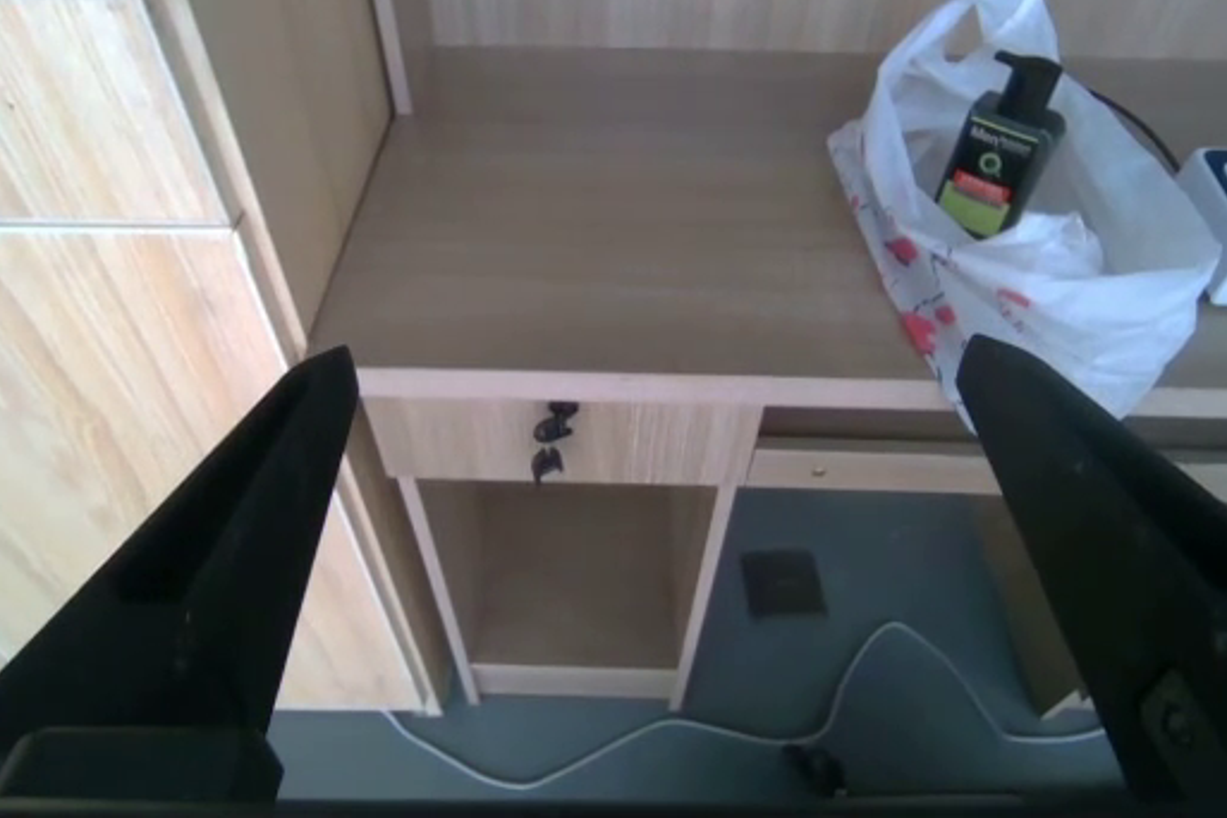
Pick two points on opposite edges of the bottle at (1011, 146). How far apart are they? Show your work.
True size: about 5.8 cm
Endpoints: (965, 125), (1045, 163)
Size in pixels = sqrt((1045 - 965)^2 + (163 - 125)^2) = 89 px
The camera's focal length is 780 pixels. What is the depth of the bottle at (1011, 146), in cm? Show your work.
Depth = focal length * true size / size in pixels = 780 * 5.8 / 89 = 50.8 cm
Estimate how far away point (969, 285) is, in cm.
46.0
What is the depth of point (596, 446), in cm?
55.7
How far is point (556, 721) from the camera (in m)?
0.970
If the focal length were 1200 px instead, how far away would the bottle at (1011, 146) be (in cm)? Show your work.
Depth = focal length * true size / size in pixels = 1200 * 5.8 / 89 = 78.2 cm
